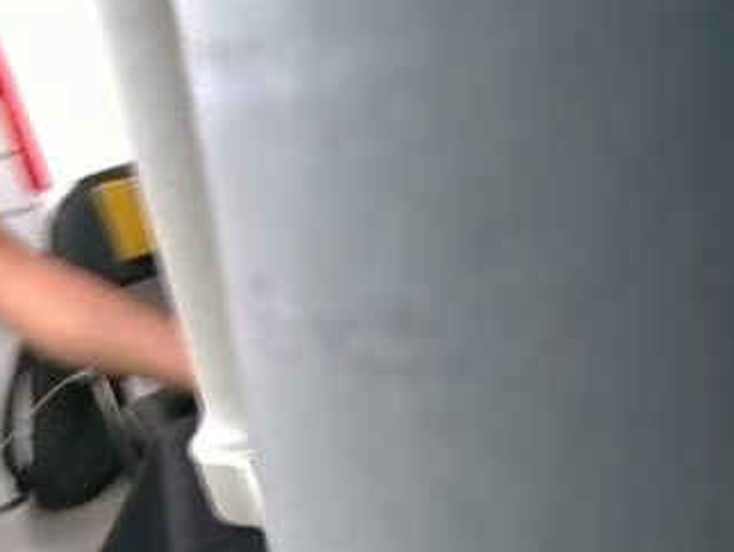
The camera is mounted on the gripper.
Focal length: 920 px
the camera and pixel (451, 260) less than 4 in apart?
Yes
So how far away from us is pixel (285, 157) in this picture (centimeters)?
About 5.3 cm from the camera.
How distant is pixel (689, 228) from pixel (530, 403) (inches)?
Roughly 0.5 in in a straight line.
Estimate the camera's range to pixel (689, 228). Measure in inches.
1.6 in, roughly.
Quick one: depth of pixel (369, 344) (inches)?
Around 2.0 in.
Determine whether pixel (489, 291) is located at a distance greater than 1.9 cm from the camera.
Yes
